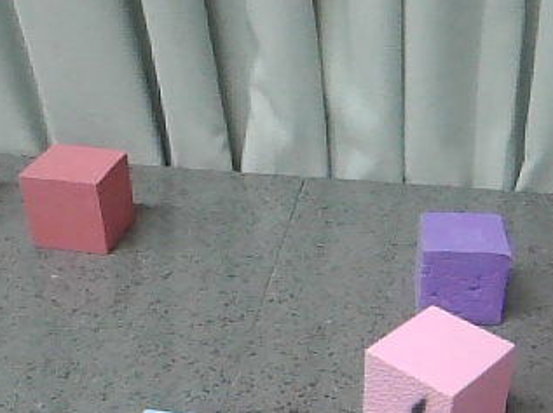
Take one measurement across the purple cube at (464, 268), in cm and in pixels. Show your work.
True size ≈ 6.1 cm
Opposite edges: (419, 268), (510, 268)
Size in the image = 510 − 419 = 91 px
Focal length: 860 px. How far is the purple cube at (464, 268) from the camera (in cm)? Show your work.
Depth = focal length × true size / size in the image = 860 × 6.1 / 91 = 57.6 cm
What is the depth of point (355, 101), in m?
0.755
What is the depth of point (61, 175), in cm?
63.3
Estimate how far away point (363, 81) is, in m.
0.742
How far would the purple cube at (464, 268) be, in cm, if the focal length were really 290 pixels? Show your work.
Depth = focal length × true size / size in the image = 290 × 6.1 / 91 = 19.4 cm
